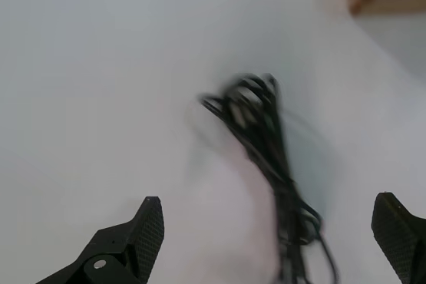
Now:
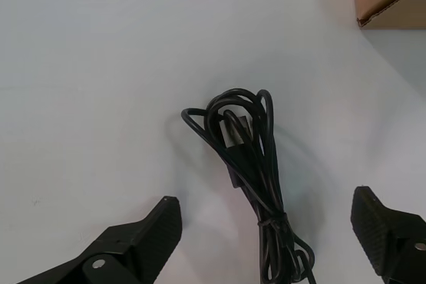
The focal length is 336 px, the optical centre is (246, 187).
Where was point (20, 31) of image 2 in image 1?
[55, 73]
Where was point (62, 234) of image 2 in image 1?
[97, 230]
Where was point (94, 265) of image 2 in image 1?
on the gripper
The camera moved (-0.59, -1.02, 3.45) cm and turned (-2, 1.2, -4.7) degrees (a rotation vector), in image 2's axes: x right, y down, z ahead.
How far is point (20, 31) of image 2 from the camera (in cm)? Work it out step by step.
In image 1: (55, 73)
Lens distortion: small
Without the rotation = (55, 73) rotated by (2, -1.2, 4.7) degrees = (54, 42)
Disparity in x = 54 - 20 = 34 px
Pixels from centre = 54 - 246 = -192 px
Depth = (focal length * move right - pixels from centre * move ahead) / disparity = (336 * (-0.59) - (-192) * 3.45) / 34 = (-198.24 - (-662.4)) / 34 = 464.16 / 34 = 13.7 cm
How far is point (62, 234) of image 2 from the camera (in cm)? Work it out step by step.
In image 1: (97, 230)
Lens distortion: small
Without the rotation = (97, 230) rotated by (2, -1.2, 4.7) degrees = (86, 206)
Disparity in y = 206 - 234 = -28 px
Pixels from centre = 206 - 187 = 19 px
Depth = (focal length * move down - pixels from centre * move ahead) / disparity = (336 * (-1.02) - 19 * 3.45) / (-28) = (-342.72 - 65.55) / (-28) = -408.27 / (-28) = 14.6 cm
